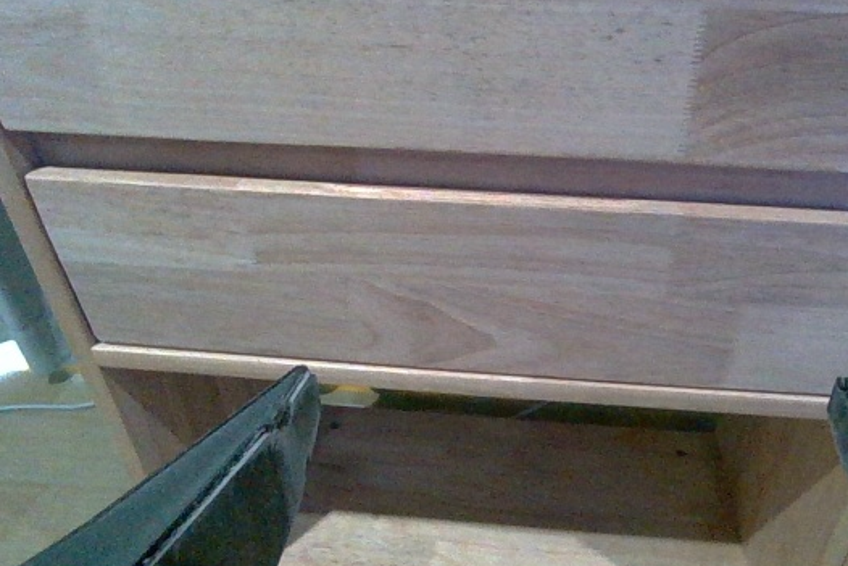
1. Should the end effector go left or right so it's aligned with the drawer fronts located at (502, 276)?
Left for the drawer fronts located at (502, 276).
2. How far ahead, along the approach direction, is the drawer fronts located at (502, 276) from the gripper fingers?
The drawer fronts located at (502, 276): 256 mm.
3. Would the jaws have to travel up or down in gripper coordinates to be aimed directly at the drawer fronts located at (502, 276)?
You'd move down.
